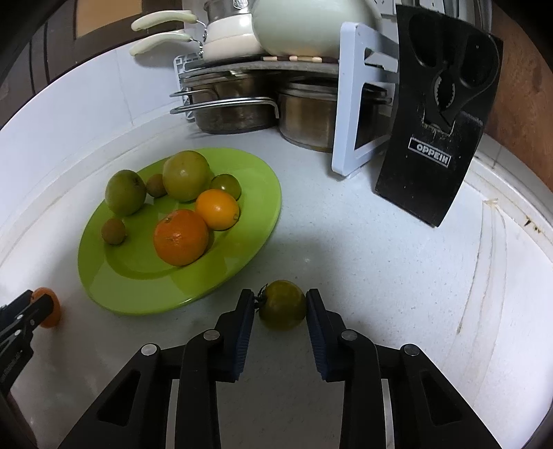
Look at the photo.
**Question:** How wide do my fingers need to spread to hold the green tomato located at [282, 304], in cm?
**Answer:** Best guess: 2.8 cm.

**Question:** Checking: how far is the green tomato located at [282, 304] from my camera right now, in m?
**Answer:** The camera is 0.106 m from the green tomato located at [282, 304].

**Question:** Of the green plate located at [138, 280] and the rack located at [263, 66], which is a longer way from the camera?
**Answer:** The rack.

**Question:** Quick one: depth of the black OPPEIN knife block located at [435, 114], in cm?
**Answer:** It's 11.9 cm away.

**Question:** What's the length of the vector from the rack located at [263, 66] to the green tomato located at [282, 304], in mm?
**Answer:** Estimated: 240 mm.

